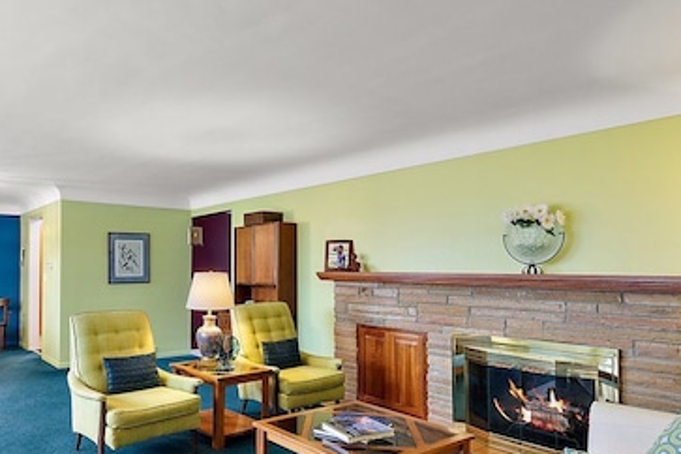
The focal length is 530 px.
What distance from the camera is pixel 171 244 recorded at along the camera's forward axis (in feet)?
24.0

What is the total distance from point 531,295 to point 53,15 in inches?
131

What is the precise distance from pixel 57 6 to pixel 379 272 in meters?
3.36

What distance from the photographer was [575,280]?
11.7 feet

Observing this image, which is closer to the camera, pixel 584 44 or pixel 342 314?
pixel 584 44

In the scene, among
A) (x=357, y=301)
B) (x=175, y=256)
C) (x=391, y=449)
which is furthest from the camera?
(x=175, y=256)

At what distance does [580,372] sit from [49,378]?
525 cm

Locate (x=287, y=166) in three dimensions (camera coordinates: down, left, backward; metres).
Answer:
(-0.60, 0.56, -5.46)

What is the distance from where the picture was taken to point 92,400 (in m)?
3.05

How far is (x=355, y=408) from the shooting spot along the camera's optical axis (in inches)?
135

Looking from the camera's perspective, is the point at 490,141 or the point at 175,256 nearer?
the point at 490,141

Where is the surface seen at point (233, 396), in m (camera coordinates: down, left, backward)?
(1.67, 1.06, -5.01)

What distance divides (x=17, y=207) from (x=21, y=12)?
662cm

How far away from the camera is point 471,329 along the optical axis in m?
4.16

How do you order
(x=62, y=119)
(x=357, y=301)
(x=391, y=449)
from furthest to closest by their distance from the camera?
(x=357, y=301)
(x=62, y=119)
(x=391, y=449)

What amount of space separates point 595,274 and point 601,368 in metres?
0.59

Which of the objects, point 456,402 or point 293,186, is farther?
point 293,186

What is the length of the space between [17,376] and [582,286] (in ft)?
18.9

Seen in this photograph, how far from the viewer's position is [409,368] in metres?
4.54

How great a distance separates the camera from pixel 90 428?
3101mm

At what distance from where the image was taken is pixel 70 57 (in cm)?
258

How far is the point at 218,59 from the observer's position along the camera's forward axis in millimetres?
2728

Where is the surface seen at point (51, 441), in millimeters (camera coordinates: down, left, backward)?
(1573, 2115, -3517)
